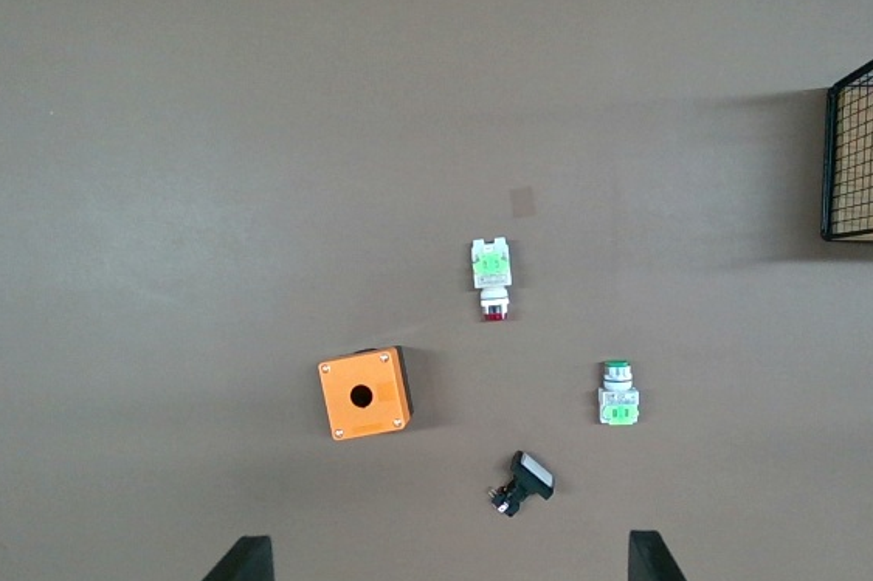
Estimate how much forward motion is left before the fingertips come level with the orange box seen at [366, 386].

41.4 centimetres from the fingertips.

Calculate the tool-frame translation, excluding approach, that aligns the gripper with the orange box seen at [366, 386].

Shift 11.3 centimetres left and 3.9 centimetres down.

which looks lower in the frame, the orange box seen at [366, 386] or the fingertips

The fingertips are lower in the frame.

